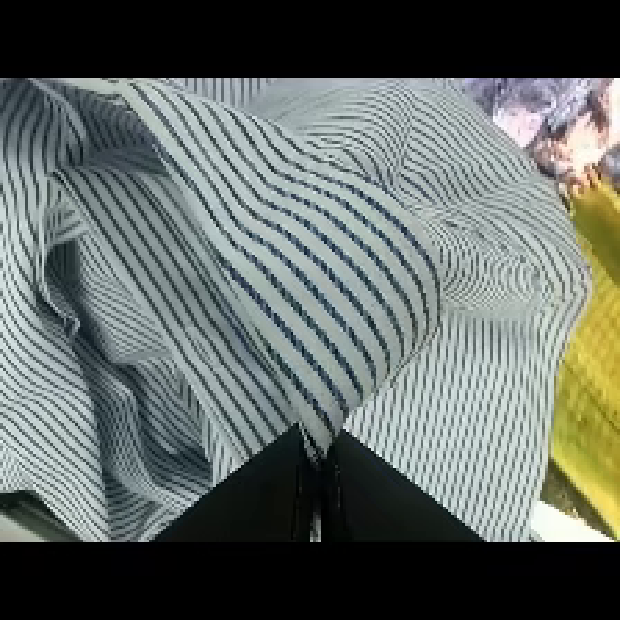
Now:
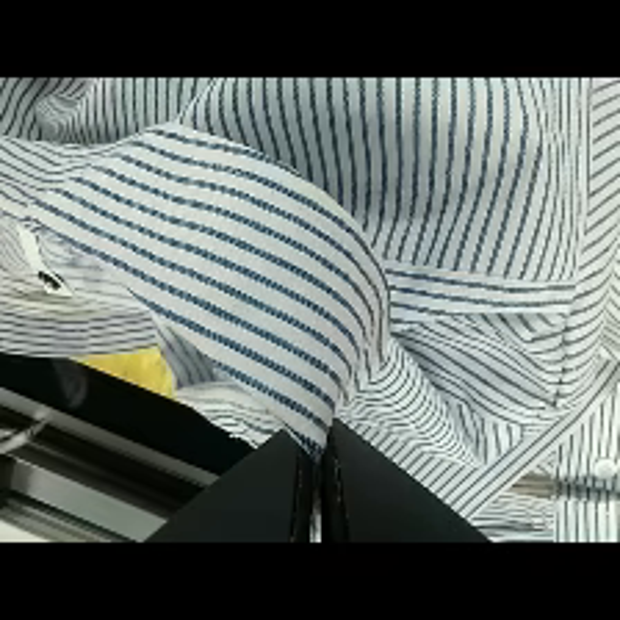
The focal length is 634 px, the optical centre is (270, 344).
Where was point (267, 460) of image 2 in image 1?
on the gripper
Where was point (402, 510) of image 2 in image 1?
on the gripper
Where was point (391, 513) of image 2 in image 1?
on the gripper
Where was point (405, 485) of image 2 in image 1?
on the gripper
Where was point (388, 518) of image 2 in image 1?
on the gripper
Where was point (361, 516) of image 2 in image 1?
on the gripper
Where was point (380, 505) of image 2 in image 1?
on the gripper
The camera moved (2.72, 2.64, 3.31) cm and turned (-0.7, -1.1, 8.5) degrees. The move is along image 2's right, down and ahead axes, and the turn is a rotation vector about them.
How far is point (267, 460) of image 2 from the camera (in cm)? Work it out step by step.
In image 1: it moves with the camera, so can't triangulate
Depth by eye ~ 13.6 cm
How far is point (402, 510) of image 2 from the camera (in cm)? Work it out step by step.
In image 1: it moves with the camera, so can't triangulate
Depth by eye ~ 11.2 cm
